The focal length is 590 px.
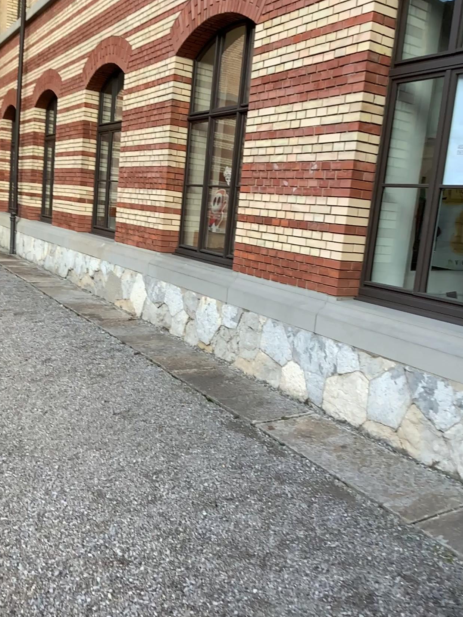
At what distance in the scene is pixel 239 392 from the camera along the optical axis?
495 cm

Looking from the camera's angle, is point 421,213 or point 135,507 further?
point 421,213

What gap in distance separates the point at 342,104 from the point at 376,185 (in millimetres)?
693

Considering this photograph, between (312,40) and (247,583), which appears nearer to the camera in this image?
(247,583)

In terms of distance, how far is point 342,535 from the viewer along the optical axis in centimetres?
294

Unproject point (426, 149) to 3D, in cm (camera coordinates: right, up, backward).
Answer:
(141, 115, -423)

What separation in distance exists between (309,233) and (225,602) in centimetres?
311

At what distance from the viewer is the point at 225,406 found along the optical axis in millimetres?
4631

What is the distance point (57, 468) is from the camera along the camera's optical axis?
3.40 m

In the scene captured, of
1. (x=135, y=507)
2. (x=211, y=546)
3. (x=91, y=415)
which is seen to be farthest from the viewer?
(x=91, y=415)

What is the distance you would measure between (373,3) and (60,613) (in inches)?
173

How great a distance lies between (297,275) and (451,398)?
5.64 ft

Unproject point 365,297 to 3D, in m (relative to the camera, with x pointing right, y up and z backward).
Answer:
(1.04, 0.08, -4.58)

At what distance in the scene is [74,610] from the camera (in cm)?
227

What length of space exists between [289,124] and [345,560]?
345 cm

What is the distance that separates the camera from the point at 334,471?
363 cm

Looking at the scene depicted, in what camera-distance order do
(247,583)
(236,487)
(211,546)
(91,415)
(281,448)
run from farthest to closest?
(91,415)
(281,448)
(236,487)
(211,546)
(247,583)

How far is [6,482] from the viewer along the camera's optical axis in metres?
3.19

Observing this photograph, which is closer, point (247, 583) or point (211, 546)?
point (247, 583)

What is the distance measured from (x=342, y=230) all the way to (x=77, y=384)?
2.48 meters

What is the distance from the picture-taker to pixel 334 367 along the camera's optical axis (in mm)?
4559

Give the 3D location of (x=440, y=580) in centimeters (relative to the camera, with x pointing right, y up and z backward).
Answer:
(92, -120, -264)

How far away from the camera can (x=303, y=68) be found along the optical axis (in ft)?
15.8
